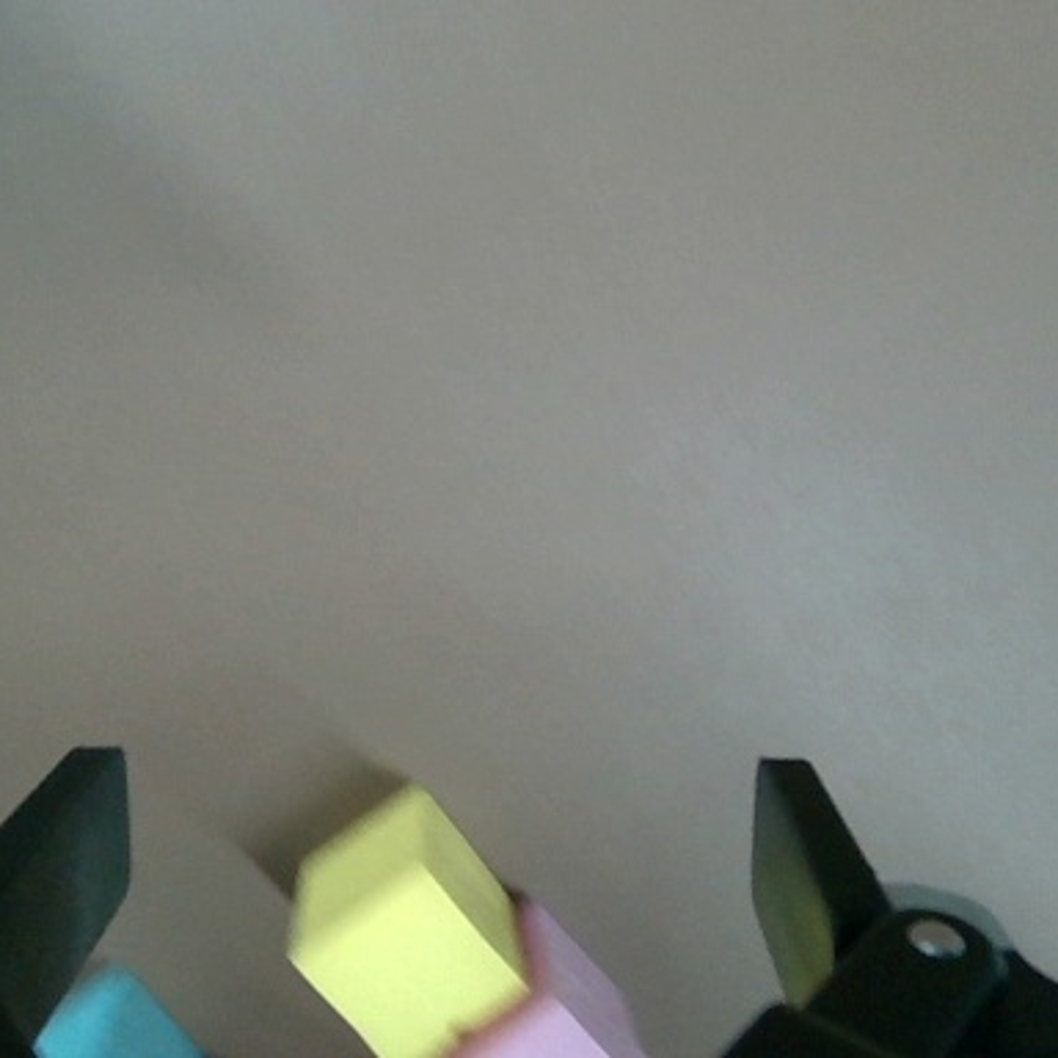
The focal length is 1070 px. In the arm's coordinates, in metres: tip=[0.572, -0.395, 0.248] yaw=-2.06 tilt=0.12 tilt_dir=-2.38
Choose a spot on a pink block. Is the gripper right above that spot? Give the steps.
Pink block: at (577, 1015)
Spot straight below the gripper: (412, 489)
Gap right in the picture ≈ 0.054 m
Gap up in the picture ≈ -0.192 m
Picture right, in the arm's axes = (cos(yaw), sin(yaw)) = (cos(-2.06), sin(-2.06)) = (-0.470, -0.883)
Picture up, in the arm's axes = (-sin(yaw), cos(yaw)) = (0.883, -0.470)
Move = gap right × picture right + gap up × picture up = 0.054 × (-0.470, -0.883) + (-0.192) × (0.883, -0.470) = (-0.195, 0.043) m
Goal = tip + move = (0.572, -0.395) + (-0.195, 0.043) = (0.377, -0.352) m
Length of the move = √((-0.195)² + 0.043²) = 0.200 m
Lined up (within 0.02 m)? 0.200 ≥ 0.02, so no
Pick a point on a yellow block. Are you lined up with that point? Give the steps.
Yellow block: at (406, 935)
Spot straight below the gripper: (412, 489)
Gap right in the picture ≈ -0.008 m
Gap up in the picture ≈ -0.147 m
Picture right, in the arm's axes = (cos(yaw), sin(yaw)) = (cos(-2.06), sin(-2.06)) = (-0.470, -0.883)
Picture up, in the arm's axes = (-sin(yaw), cos(yaw)) = (0.883, -0.470)
Move = gap right × picture right + gap up × picture up = -0.008 × (-0.470, -0.883) + (-0.147) × (0.883, -0.470) = (-0.126, 0.076) m
Goal = tip + move = (0.572, -0.395) + (-0.126, 0.076) = (0.446, -0.319) m
Length of the move = √((-0.126)² + 0.076²) = 0.147 m
Lined up (within 0.02 m)? 0.147 ≥ 0.02, so no
